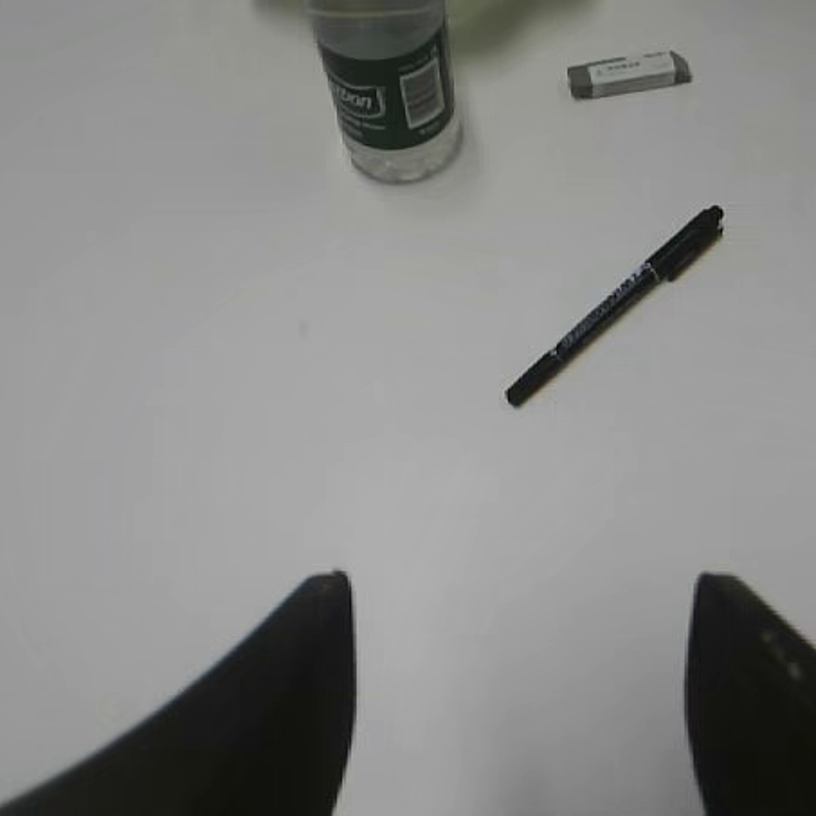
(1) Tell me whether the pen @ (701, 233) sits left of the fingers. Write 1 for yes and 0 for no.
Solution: 0
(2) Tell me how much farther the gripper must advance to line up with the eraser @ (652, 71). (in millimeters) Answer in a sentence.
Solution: Only counting the approach direction, the eraser @ (652, 71) is forward of the fingertip plane by 386 mm.
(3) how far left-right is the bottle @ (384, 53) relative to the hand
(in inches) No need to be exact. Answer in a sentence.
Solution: In the left-right direction, the bottle @ (384, 53) is displaced from the claw by 2 in left.
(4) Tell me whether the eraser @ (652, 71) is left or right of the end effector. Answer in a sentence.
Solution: Relative to my fingers, the eraser @ (652, 71) is on my right.
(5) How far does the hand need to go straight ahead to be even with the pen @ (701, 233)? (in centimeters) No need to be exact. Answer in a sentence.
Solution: The along-axis distance from the fingertips to the pen @ (701, 233) works out to 31 cm.
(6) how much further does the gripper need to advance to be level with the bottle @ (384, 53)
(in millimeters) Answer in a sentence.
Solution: The remaining forward travel before the fingers are even with the bottle @ (384, 53) is 298 mm.
